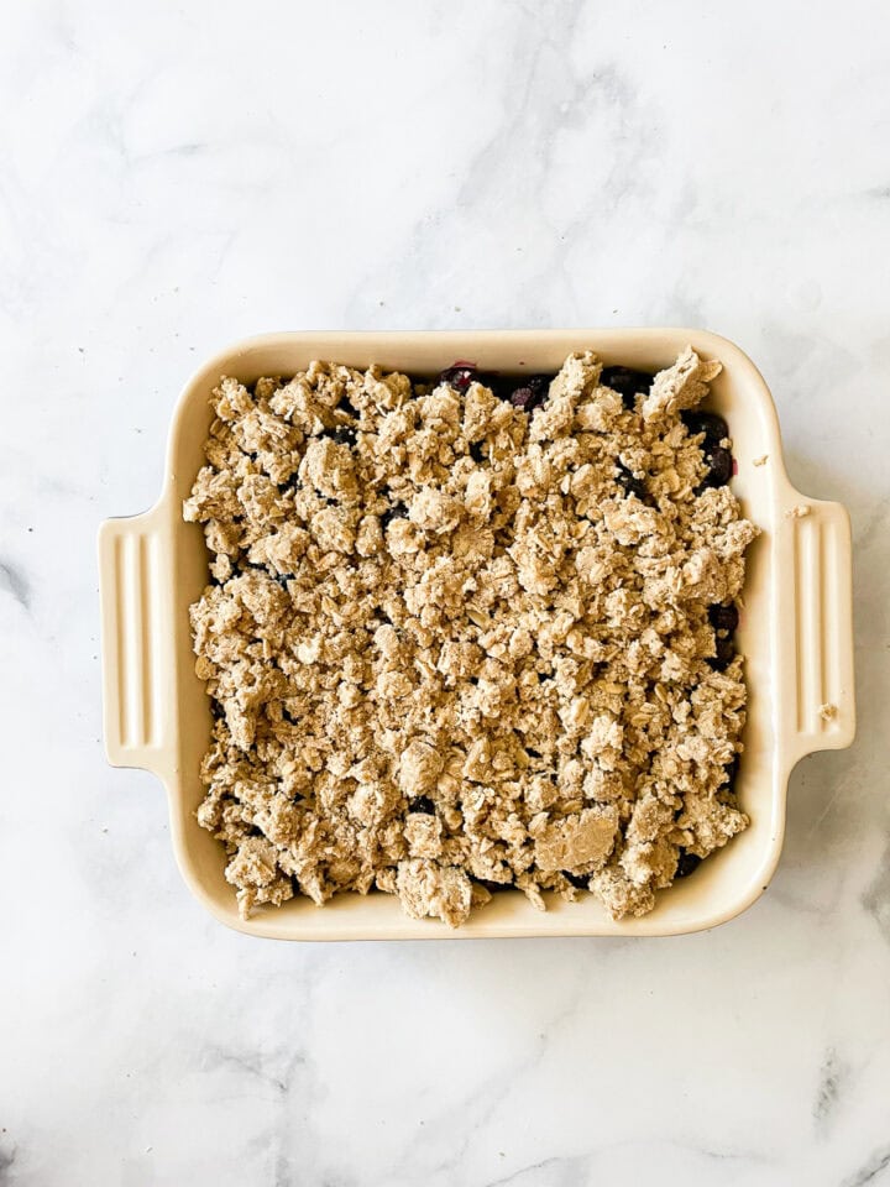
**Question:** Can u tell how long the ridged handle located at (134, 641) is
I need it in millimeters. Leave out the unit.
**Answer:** 96

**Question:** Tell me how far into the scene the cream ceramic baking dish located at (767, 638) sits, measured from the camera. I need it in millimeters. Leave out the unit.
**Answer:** 629

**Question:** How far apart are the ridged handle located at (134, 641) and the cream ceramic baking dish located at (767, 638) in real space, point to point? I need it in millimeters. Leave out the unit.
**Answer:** 250

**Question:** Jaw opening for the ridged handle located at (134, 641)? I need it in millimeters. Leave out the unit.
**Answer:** 25

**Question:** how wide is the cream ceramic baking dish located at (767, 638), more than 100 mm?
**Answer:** yep

